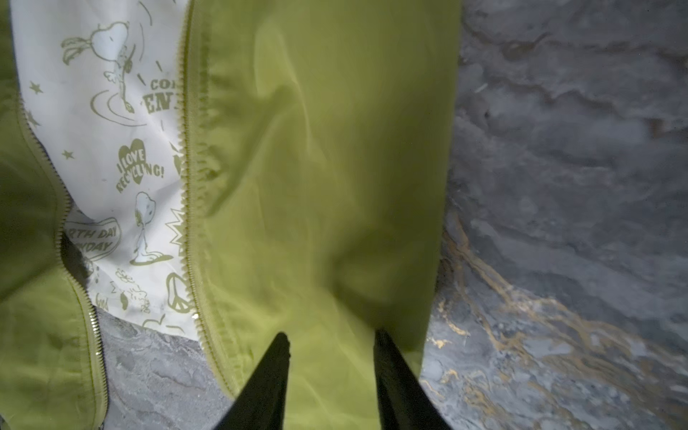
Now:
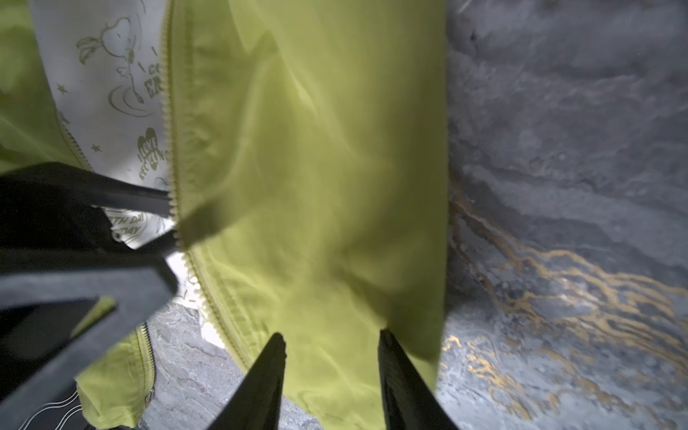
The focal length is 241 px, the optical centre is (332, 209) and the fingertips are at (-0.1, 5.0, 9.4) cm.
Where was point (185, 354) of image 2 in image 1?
[152, 385]
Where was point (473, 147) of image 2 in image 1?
[481, 205]
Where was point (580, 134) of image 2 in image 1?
[567, 207]
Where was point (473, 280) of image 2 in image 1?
[473, 320]
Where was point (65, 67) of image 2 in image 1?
[42, 63]
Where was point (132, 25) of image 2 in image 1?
[130, 32]
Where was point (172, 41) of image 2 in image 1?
[188, 66]
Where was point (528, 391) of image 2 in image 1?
[515, 419]
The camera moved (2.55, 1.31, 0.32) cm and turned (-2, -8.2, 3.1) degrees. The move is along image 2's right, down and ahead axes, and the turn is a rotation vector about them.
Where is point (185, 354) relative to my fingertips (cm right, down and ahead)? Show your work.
Same point in image 1: (152, 385)
Lens distortion: small
Corrected for the turn = (152, 385) rotated by (2, 8.2, -3.1) degrees = (212, 366)
Disparity in x = 212 − 185 = 27 px
Pixels from centre = 212 − 332 = -120 px
Depth = (focal length × move right − pixels from centre × move ahead) / disparity = (241 × 2.55 − (-120) × 0.32) / 27 = (614.55 − (-38.4)) / 27 = 652.95 / 27 = 24.2 cm
Right of the camera ≈ -14.7 cm
Down from the camera ≈ 13.7 cm
From the fingertips = (right, down, depth) − fingertips = (-14.7, 13.7, 24.2) − (-0.1, 5.0, 9.4) = (-14.6, 8.7, 14.8) cm
Between the fingers? no
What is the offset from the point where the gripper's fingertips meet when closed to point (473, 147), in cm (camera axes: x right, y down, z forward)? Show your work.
Same point in image 1: (481, 205)
Lens distortion: small
Corrected for the turn = (481, 205) rotated by (2, 8.2, -3.1) degrees = (533, 186)
Disparity in x = 533 − 473 = 60 px
Pixels from centre = 533 − 332 = 201 px
Depth = (focal length × move right − pixels from centre × move ahead) / disparity = (241 × 2.55 − 201 × 0.32) / 60 = (614.55 − 64.32) / 60 = 550.23 / 60 = 9.2 cm
Right of the camera ≈ 5.4 cm
Down from the camera ≈ -2.2 cm
From the fingertips = (right, down, depth) − fingertips = (5.4, -2.2, 9.2) − (-0.1, 5.0, 9.4) = (5.5, -7.2, -0.2) cm
Between the fingers? no
